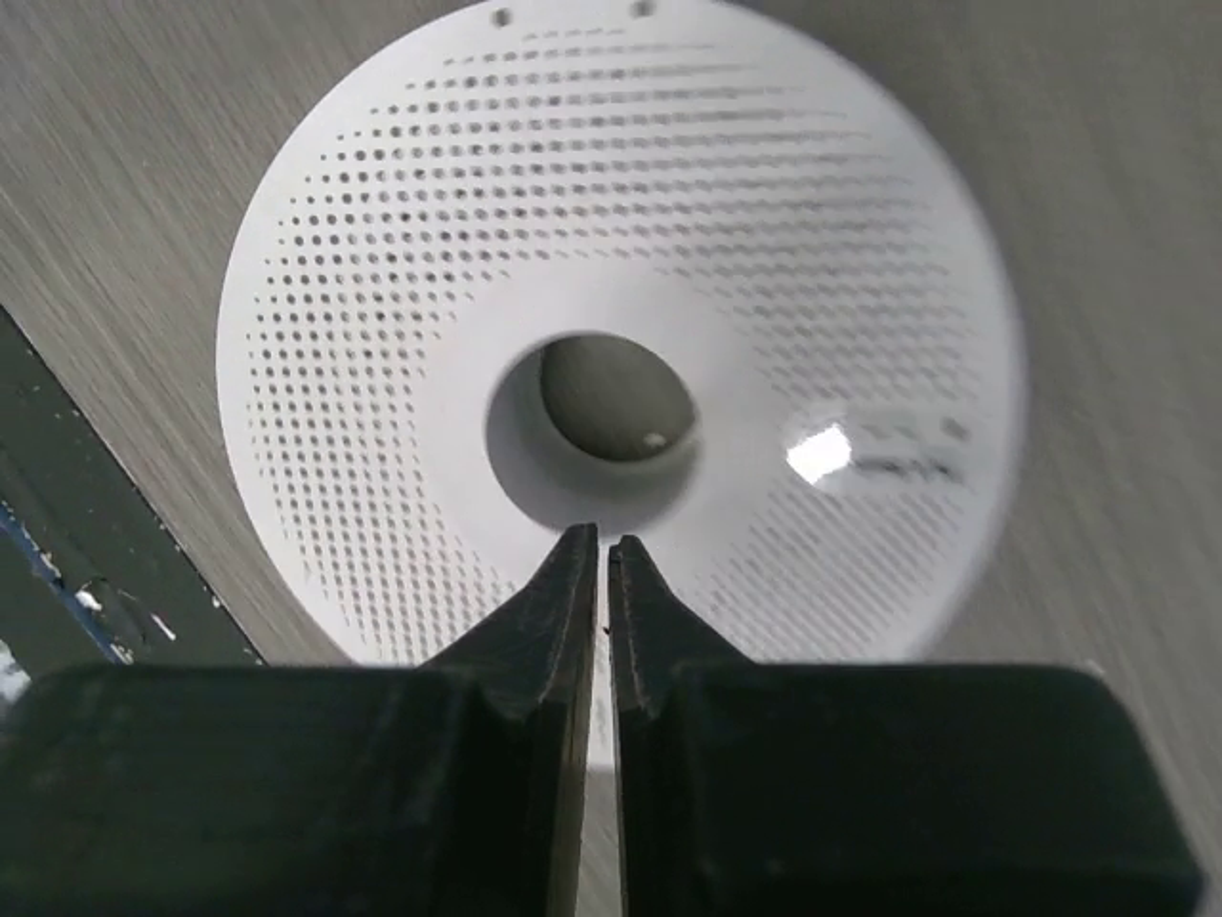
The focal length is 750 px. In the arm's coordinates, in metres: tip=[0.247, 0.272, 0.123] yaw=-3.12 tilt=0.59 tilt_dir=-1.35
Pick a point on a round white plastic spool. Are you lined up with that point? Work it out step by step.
Round white plastic spool: pixel (673, 176)
Where the gripper would land: (643, 431)
Gap right in the picture ≈ 0.011 m
Gap up in the picture ≈ 0.071 m
Picture right, in the arm's axes = (cos(yaw), sin(yaw)) = (cos(-3.12), sin(-3.12)) = (-1.000, -0.022)
Picture up, in the arm's axes = (-sin(yaw), cos(yaw)) = (0.022, -1.000)
Move = gap right * picture right + gap up * picture up = 0.011 * (-1.000, -0.022) + 0.071 * (0.022, -1.000) = (-0.009, -0.071) m
Target = tip + move = (0.247, 0.272) + (-0.009, -0.071) = (0.238, 0.201) m
Distance to move = sqrt((-0.009)^2 + (-0.071)^2) = 0.072 m
Lined up (within 0.02 m)? 0.072 >= 0.02, so no
